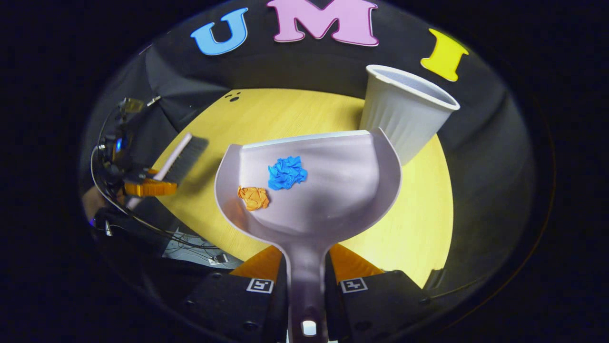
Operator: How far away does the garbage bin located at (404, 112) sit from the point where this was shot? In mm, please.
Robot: I'd say 188 mm.
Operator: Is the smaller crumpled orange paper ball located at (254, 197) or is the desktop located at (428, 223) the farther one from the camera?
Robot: The desktop, I'd say.
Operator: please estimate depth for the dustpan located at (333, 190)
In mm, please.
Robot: Roughly 168 mm from the viewpoint.
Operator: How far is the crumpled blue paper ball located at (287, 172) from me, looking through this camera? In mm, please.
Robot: Roughly 179 mm.
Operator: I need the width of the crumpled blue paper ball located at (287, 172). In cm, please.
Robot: 4.7 cm wide.
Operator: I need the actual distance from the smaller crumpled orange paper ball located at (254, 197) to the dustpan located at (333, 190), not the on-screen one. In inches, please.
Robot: It comes to 3.7 in.
